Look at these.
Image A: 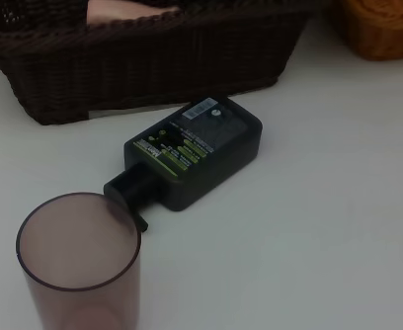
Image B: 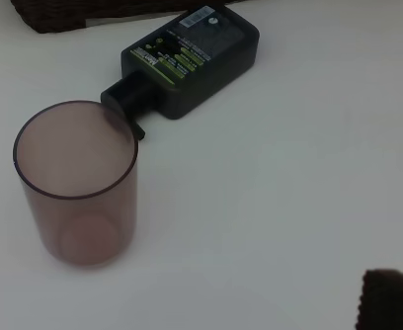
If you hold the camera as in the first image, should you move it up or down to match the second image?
down
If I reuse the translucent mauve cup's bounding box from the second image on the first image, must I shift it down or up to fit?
down
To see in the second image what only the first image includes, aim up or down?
up
